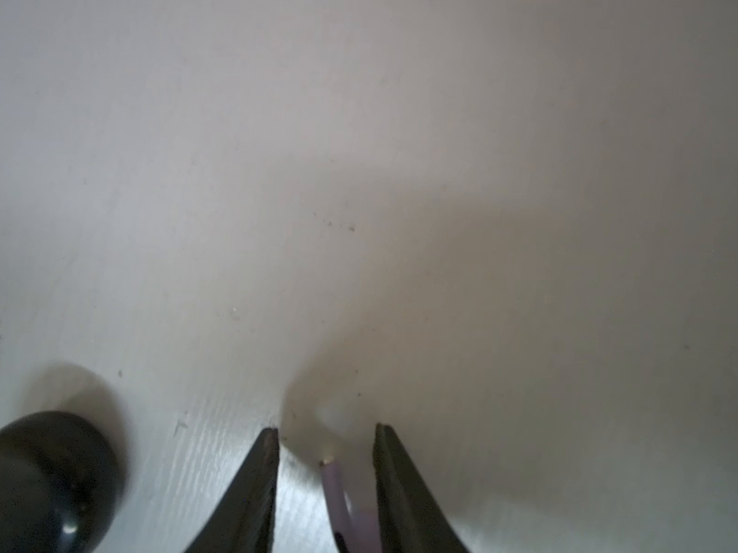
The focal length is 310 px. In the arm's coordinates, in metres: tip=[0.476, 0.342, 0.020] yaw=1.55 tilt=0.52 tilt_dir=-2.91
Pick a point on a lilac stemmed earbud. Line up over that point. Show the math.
Lilac stemmed earbud: pixel (334, 494)
Spot straight below the gripper: (326, 433)
Offset right in the image ≈ 0.003 m
Offset up in the image ≈ -0.018 m
Image right, in the arm's axes = (cos(yaw), sin(yaw)) = (cos(1.55), sin(1.55)) = (0.021, 1.000)
Image up, in the arm's axes = (-sin(yaw), cos(yaw)) = (-1.000, 0.021)
Move = offset right × image right + offset up × image up = 0.003 × (0.021, 1.000) + (-0.018) × (-1.000, 0.021) = (0.018, 0.003) m
Target = tip + move = (0.476, 0.342) + (0.018, 0.003) = (0.494, 0.345) m
Distance to move = √(0.018² + 0.003²) = 0.018 m
Lined up to begin with (within 0.02 m)? 0.018 < 0.02, so yes
